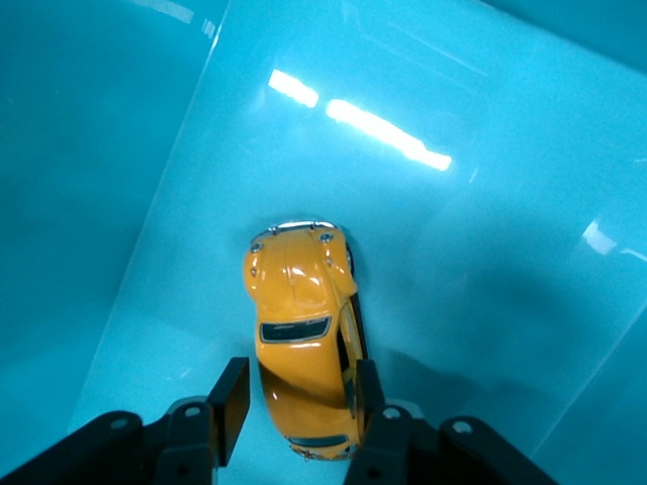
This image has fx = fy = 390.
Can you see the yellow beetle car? yes
